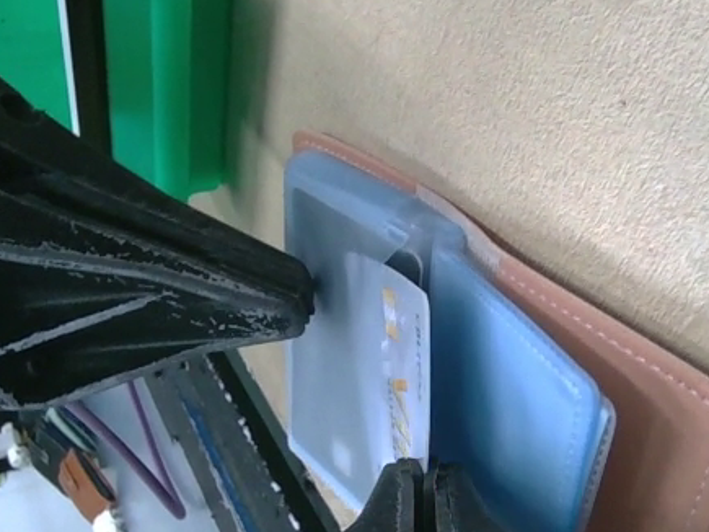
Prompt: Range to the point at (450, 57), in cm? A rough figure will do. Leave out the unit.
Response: 16

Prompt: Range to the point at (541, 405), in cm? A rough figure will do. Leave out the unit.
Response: 12

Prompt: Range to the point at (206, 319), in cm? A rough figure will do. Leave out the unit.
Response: 19

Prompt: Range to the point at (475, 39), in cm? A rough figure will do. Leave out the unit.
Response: 15

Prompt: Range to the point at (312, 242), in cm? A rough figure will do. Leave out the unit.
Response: 19

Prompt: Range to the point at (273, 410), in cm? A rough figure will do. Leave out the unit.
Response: 33

